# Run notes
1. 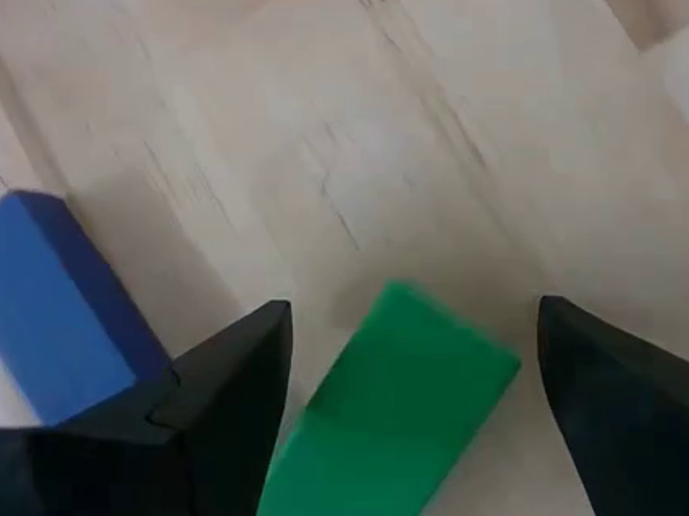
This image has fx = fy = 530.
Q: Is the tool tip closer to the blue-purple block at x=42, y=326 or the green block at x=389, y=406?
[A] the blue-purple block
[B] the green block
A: B
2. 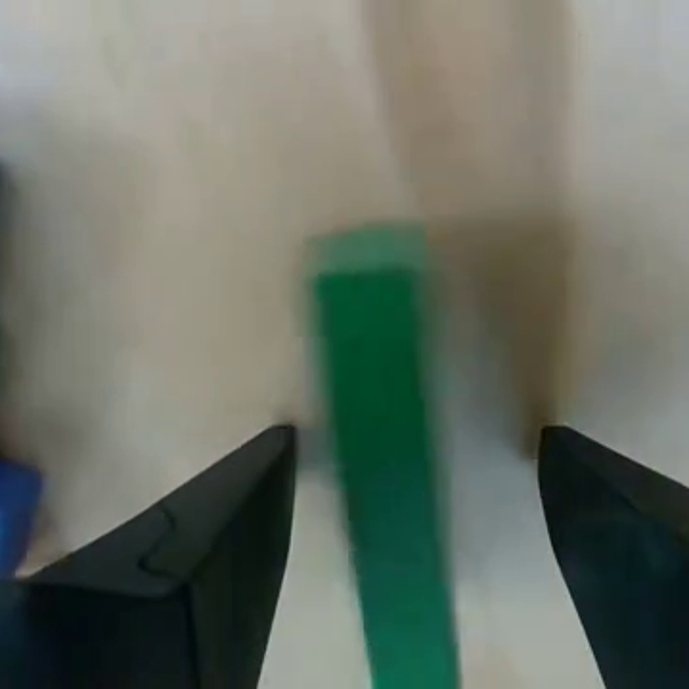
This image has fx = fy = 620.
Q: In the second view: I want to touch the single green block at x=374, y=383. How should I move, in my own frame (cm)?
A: left: 0.9cm, up: 1.9cm, back: 1.1cm
